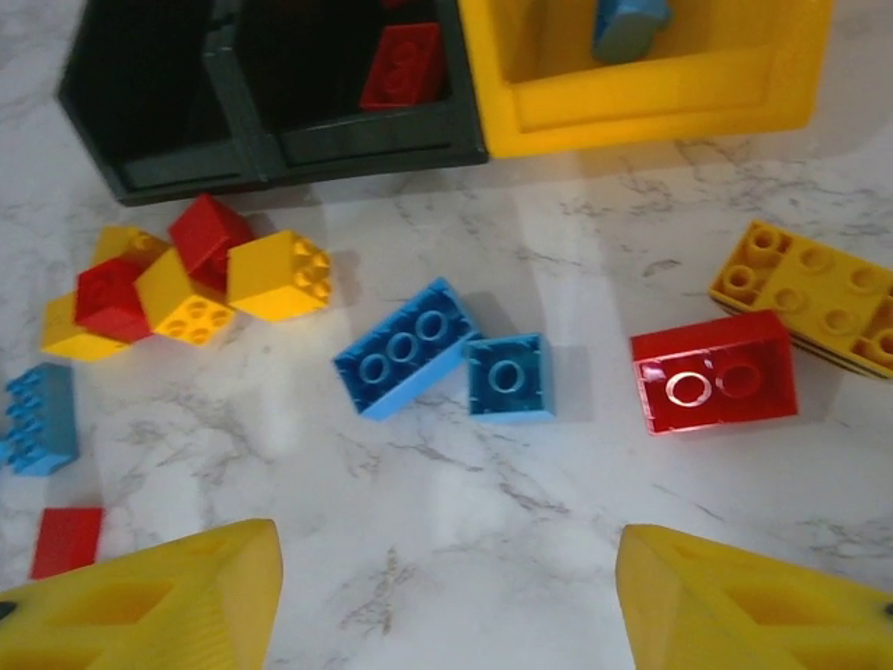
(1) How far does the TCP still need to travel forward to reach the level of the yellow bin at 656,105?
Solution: ~0.156 metres
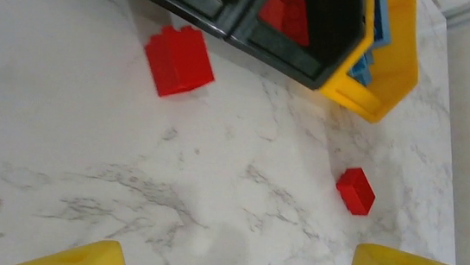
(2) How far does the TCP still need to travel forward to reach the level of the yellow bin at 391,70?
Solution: ~0.337 metres
